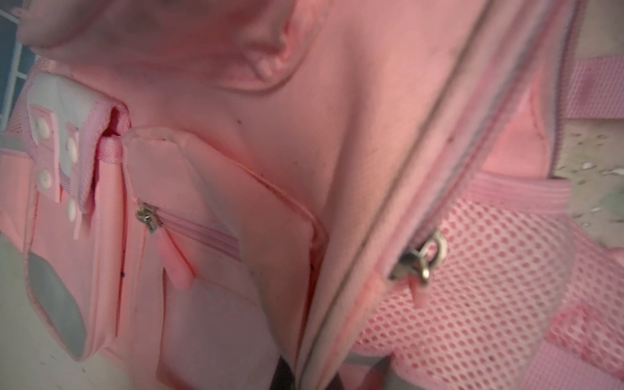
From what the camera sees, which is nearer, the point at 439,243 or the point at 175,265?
the point at 439,243

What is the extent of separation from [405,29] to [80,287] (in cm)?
25.2

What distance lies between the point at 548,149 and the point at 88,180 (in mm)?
227

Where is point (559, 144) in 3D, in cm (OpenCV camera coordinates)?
(8.0, -2.0, 6.9)

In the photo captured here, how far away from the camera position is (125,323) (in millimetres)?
184

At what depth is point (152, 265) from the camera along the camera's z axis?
15.6 cm

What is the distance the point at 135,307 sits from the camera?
0.564 ft

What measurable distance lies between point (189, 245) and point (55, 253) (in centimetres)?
13.5

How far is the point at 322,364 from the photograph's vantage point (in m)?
0.07

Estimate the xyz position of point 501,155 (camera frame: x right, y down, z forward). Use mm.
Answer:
(65, -18, 71)

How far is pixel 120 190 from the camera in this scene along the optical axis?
0.15 meters

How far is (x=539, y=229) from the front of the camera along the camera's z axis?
0.07 m

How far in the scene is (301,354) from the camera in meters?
0.08

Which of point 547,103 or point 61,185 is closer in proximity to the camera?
point 547,103

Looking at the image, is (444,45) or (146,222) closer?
(444,45)

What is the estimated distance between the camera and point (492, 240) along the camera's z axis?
7.4 cm

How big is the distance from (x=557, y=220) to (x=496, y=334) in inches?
1.60

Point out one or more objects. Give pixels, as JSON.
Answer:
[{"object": "mesh side pocket", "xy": [473, 287]}]
